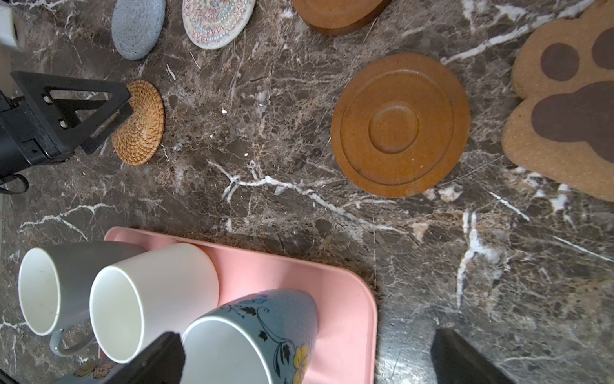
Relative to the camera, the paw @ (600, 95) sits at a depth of 16.9 cm.
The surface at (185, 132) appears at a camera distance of 32.6 cm.
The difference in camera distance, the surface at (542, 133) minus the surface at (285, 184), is -8.6 cm.
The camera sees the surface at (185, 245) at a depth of 29.5 cm.
